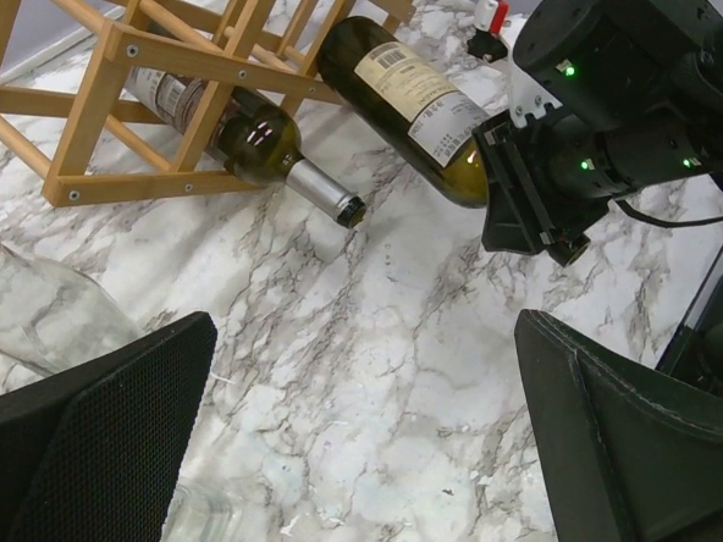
### Suppose another picture is butted against this photo's left edge. Is the wooden wine rack at (210, 59) nearer that shared border than the opposite edge?
yes

### Is nudging the wine bottle at (257, 138) to the right in the camera frame the way to close the gap between it and the gripper?
yes

### If the wooden wine rack at (210, 59) were pushed sideways toward the image's middle, would it go left or right?
right

